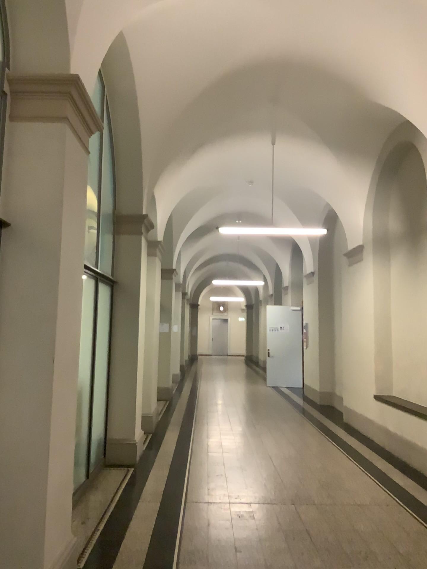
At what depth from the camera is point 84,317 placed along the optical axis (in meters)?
4.77

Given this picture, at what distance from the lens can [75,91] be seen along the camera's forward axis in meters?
2.86

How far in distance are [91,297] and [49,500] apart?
99.4 inches

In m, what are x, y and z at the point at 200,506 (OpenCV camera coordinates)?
(-0.11, 2.02, 4.20)

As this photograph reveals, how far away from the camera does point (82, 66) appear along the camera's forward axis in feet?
9.51

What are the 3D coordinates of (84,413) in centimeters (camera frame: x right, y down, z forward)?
(-125, 132, 464)

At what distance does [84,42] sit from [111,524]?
3530mm

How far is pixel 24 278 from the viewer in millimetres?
2684

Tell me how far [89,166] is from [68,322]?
46.3 inches

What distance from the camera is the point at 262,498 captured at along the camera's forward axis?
4445 millimetres

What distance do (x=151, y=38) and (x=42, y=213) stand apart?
9.06ft

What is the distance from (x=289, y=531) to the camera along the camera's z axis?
3758mm

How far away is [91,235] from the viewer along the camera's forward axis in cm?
469

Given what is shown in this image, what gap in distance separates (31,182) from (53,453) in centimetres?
152

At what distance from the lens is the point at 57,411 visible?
2.64 m

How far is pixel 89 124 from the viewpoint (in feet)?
10.1

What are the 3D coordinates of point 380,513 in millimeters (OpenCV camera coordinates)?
(1469, 2061, 4168)
